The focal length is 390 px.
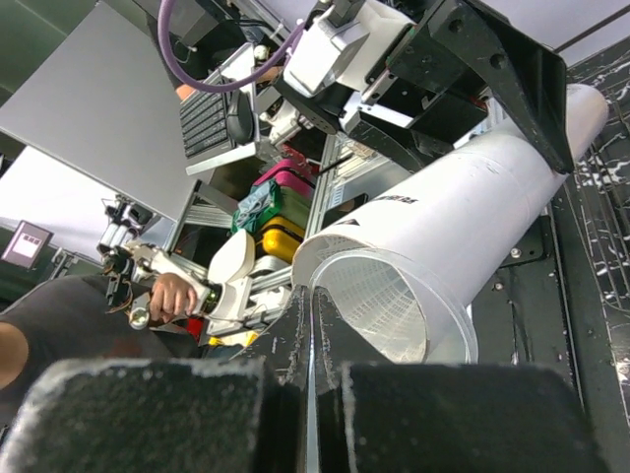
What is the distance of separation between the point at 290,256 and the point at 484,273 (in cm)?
187.2

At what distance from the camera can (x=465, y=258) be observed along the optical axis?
15.4cm

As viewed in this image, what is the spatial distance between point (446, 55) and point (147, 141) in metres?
2.18

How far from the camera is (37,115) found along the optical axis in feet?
5.88

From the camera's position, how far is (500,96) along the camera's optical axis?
0.23 meters

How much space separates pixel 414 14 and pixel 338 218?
0.68 m

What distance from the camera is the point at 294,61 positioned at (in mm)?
239

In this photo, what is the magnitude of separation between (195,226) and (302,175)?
815 mm

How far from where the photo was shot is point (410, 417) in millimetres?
35

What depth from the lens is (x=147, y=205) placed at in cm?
205.1

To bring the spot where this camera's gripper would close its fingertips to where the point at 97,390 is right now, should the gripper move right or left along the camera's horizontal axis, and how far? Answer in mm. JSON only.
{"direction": "left", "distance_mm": 17}

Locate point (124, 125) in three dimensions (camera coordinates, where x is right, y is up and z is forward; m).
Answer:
(-1.041, 0.616, 2.049)

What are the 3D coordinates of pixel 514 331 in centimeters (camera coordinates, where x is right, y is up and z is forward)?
(26.2, -12.2, 51.4)

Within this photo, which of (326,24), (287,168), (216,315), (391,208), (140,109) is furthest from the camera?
(287,168)

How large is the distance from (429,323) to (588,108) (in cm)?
23.5

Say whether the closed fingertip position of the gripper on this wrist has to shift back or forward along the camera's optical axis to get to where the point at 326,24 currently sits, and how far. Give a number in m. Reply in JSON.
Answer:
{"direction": "forward", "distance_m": 0.069}

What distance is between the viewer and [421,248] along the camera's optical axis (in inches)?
5.56

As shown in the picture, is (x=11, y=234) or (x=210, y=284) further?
(x=11, y=234)

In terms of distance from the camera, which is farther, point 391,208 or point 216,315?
point 216,315

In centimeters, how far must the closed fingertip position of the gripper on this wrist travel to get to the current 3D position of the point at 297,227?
197.1

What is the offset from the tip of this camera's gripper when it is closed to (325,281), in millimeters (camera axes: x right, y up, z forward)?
(4, 3, 7)

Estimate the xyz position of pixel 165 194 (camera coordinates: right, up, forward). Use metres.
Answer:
(-0.849, 0.255, 2.132)

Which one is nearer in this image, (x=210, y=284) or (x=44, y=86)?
(x=210, y=284)

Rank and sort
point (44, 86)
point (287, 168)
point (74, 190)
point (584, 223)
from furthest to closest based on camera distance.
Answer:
point (74, 190) → point (287, 168) → point (44, 86) → point (584, 223)

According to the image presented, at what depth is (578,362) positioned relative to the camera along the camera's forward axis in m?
0.45

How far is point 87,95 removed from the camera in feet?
6.42

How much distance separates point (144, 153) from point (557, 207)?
206.2cm
